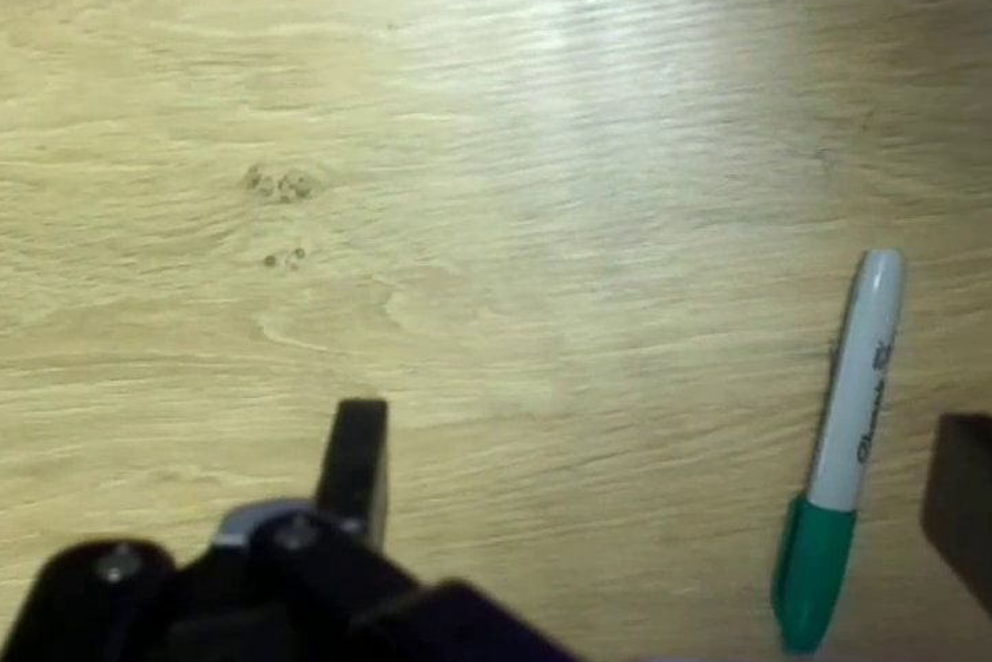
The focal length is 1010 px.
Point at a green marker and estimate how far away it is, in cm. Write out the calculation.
Location: (846, 449)
Endpoints: (791, 656), (879, 251)
Size in the image = √((879 − 791)² + (656 − 251)²) = 414 px
True size ≈ 14.1 cm
Distance from the camera = focal length × true size / size in the image = 1010 × 14.1 / 414 = 34.4 cm
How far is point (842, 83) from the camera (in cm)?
33.0
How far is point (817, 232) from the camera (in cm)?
33.7
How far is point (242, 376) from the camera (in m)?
0.372
